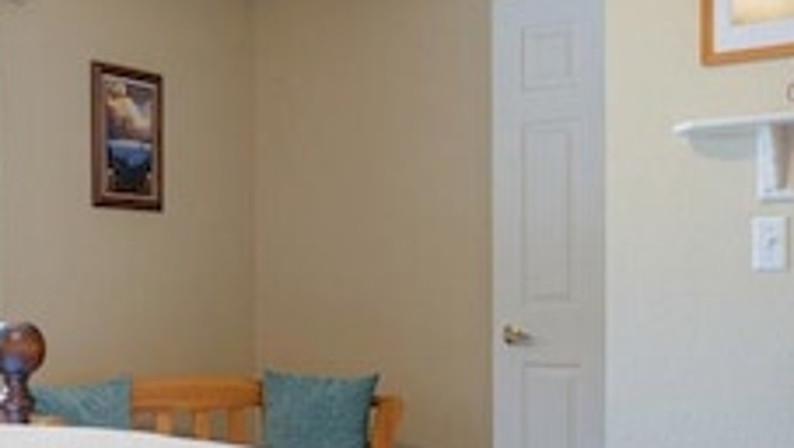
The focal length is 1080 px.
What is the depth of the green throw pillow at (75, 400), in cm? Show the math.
Opposite edges: (33, 407), (131, 403)
Physical span ≈ 31.8 cm
Apparent span = √((131 - 33)² + (407 - 403)²) = 98 px
Depth = focal length × physical span / apparent span = 1080 × 31.8 / 98 = 350.4 cm
